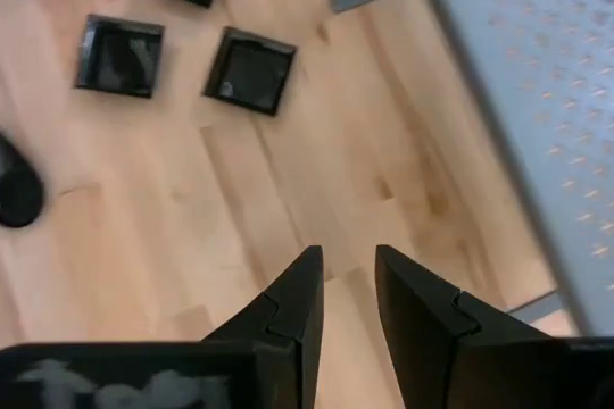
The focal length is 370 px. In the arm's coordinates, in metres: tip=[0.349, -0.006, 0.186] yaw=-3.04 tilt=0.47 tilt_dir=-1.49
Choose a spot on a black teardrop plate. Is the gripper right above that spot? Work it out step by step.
Black teardrop plate: at (7, 181)
Spot straight below the gripper: (332, 252)
Error right in the image ≈ -0.248 m
Error up in the image ≈ 0.053 m
Image right, in the arm's axes = (cos(yaw), sin(yaw)) = (cos(-3.04), sin(-3.04)) = (-0.995, -0.101)
Image up, in the arm's axes = (-sin(yaw), cos(yaw)) = (0.101, -0.995)
Move = error right * image right + error up * image up = -0.248 * (-0.995, -0.101) + 0.053 * (0.101, -0.995) = (0.252, -0.028) m
Target = tip + move = (0.349, -0.006) + (0.252, -0.028) = (0.601, -0.034) m
Distance to move = sqrt(0.252^2 + (-0.028)^2) = 0.254 m
Lined up (within 0.02 m)? 0.254 >= 0.02, so no
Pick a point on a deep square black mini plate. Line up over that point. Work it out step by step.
Deep square black mini plate: at (121, 50)
Spot straight below the gripper: (332, 252)
Error right in the image ≈ -0.170 m
Error up in the image ≈ 0.161 m
Image right, in the arm's axes = (cos(yaw), sin(yaw)) = (cos(-3.04), sin(-3.04)) = (-0.995, -0.101)
Image up, in the arm's axes = (-sin(yaw), cos(yaw)) = (0.101, -0.995)
Move = error right * image right + error up * image up = -0.170 * (-0.995, -0.101) + 0.161 * (0.101, -0.995) = (0.185, -0.143) m
Target = tip + move = (0.349, -0.006) + (0.185, -0.143) = (0.534, -0.149) m
Distance to move = sqrt(0.185^2 + (-0.143)^2) = 0.234 m
Lined up to begin with (within 0.02 m)? 0.234 >= 0.02, so no
